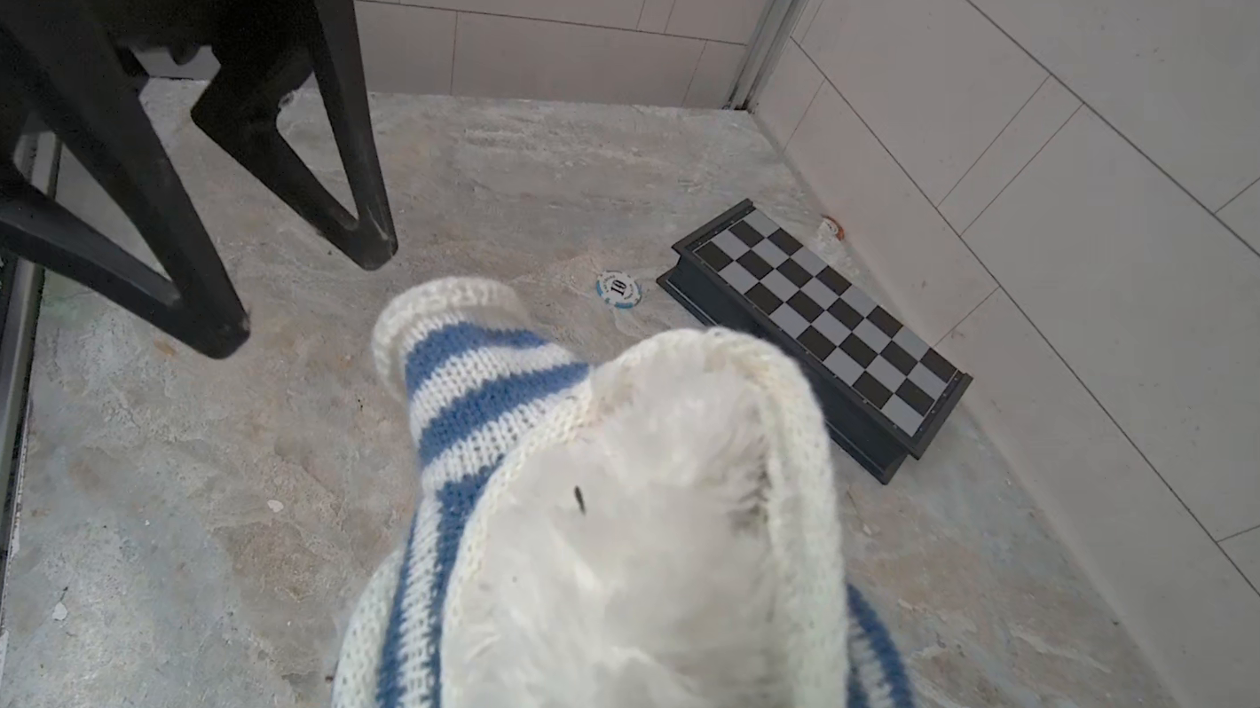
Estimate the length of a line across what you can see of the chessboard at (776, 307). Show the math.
True size ≈ 24.6 cm
Edge pixels: (688, 236), (934, 435)
Size in the image = √((934 − 688)² + (435 − 236)²) = 316 px
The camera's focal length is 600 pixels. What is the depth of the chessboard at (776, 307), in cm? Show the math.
Distance = focal length × true size / size in the image = 600 × 24.6 / 316 = 46.7 cm
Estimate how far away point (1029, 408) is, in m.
0.522
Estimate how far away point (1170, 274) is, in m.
0.429
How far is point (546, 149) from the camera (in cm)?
60.5
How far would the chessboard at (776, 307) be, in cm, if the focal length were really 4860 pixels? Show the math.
Distance = focal length × true size / size in the image = 4860 × 24.6 / 316 = 378.3 cm
